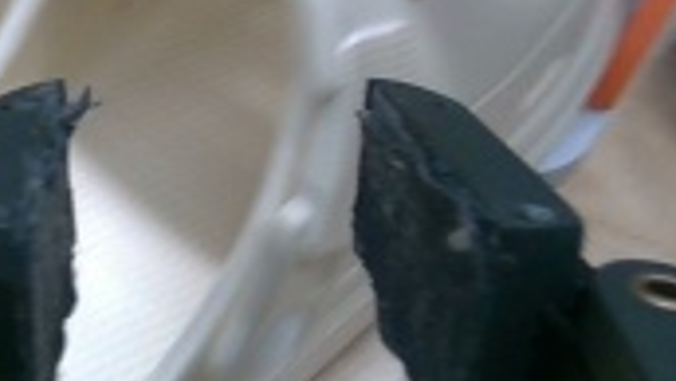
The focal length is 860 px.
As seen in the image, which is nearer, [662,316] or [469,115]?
[662,316]

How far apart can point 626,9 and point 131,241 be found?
0.151 metres

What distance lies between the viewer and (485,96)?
206 millimetres

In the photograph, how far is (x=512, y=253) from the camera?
7.7cm

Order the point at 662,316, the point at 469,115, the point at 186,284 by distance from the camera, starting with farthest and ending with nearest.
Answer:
the point at 186,284 → the point at 469,115 → the point at 662,316

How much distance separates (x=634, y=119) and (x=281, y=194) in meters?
0.138

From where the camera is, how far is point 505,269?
0.077 m

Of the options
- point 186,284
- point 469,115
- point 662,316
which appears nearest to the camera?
point 662,316

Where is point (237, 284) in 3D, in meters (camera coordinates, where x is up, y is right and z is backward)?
(-0.016, -0.018, -0.149)

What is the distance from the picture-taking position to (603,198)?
0.785ft

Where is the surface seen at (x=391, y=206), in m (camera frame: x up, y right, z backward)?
(-0.002, 0.005, -0.096)

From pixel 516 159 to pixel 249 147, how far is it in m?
0.149

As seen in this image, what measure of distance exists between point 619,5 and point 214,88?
0.352 feet

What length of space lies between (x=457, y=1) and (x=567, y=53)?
1.21 inches

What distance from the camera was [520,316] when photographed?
0.080 metres

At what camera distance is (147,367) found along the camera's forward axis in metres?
0.209

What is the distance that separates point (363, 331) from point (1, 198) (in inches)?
6.03

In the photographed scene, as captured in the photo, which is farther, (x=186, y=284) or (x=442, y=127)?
(x=186, y=284)

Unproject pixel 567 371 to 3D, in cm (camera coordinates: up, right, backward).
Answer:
(-1.5, 1.9, -8.0)

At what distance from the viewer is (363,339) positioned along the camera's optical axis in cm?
21.7

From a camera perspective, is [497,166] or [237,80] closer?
[497,166]

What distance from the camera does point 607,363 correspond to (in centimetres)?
7.4

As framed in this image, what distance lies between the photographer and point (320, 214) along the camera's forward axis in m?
0.148
